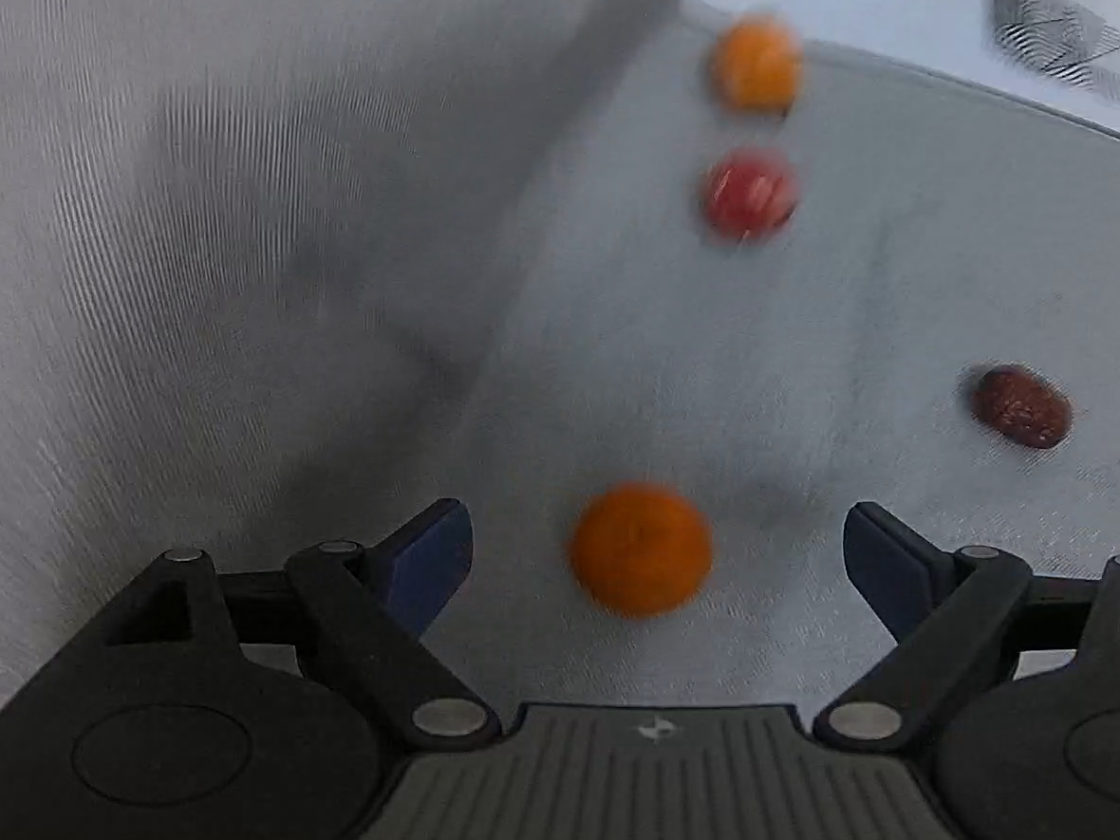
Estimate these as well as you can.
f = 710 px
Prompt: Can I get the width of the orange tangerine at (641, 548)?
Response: 1.6 inches

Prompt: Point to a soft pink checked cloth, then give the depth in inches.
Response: no soft pink checked cloth in this image

